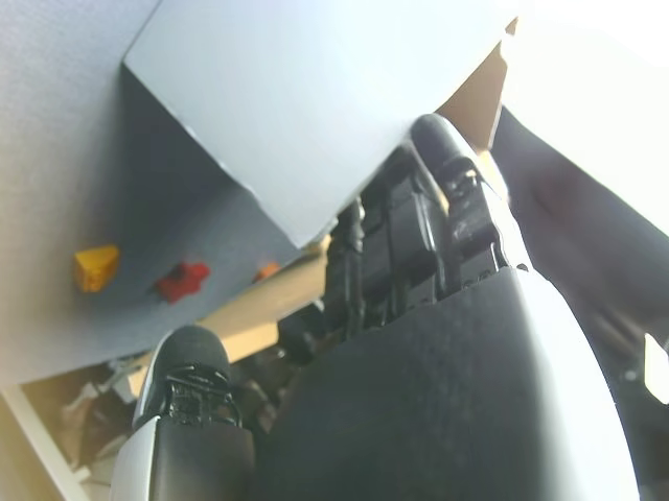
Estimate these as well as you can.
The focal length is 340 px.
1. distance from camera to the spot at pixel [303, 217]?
6.2 in
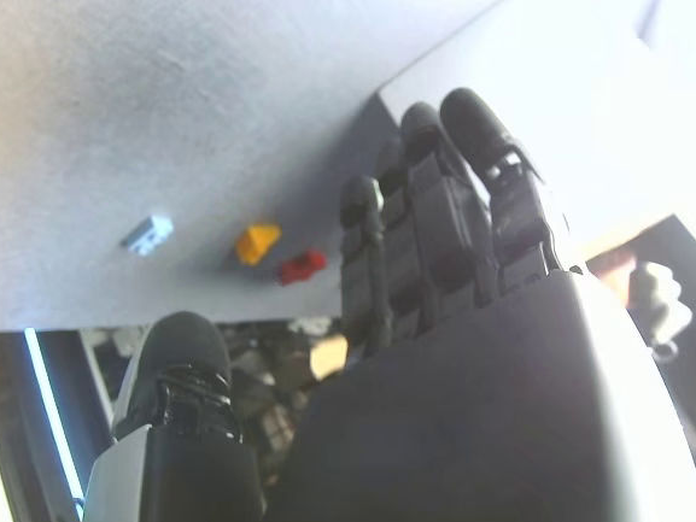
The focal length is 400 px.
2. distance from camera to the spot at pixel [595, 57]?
8.7 in
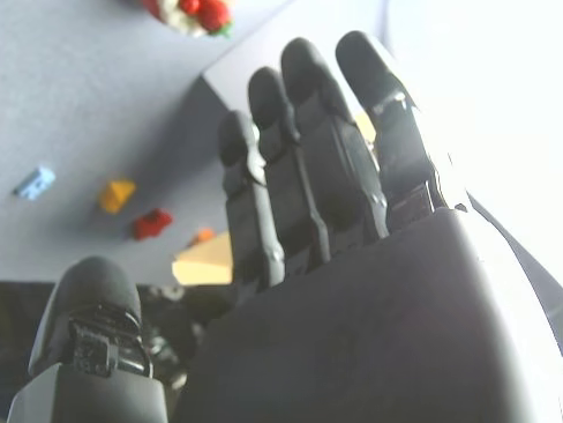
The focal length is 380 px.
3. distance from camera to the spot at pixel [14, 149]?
12.8 in
